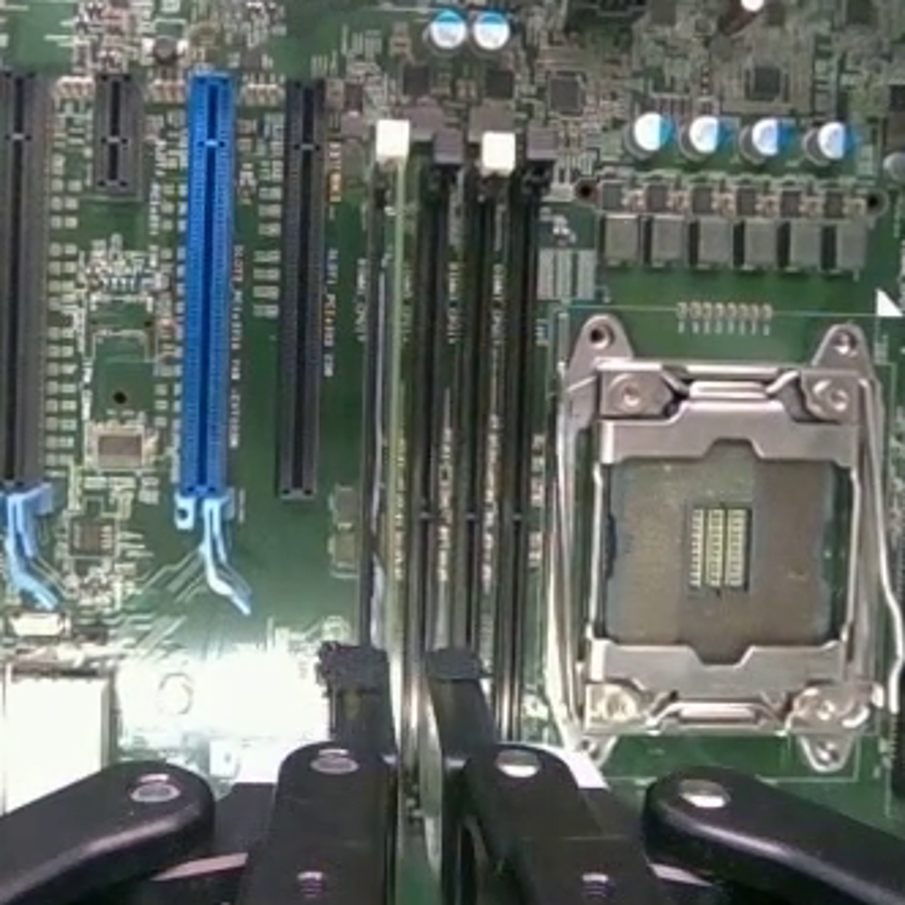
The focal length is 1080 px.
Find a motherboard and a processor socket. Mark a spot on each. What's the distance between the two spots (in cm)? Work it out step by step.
Motherboard: pixel (546, 282), depth ≈ 24.1 cm
Processor socket: pixel (723, 601), depth ≈ 24.1 cm
Gap across the image ≈ 8.2 cm
Depth gap = 24.1 - 24.1 = 0.0 cm
Total distance = sqrt(gap across the image^2 + depth gap^2) = sqrt(8.2^2 + 0.0^2) = 8.2 cm
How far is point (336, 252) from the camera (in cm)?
23.9
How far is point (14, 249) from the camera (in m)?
0.23
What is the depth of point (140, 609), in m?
0.24
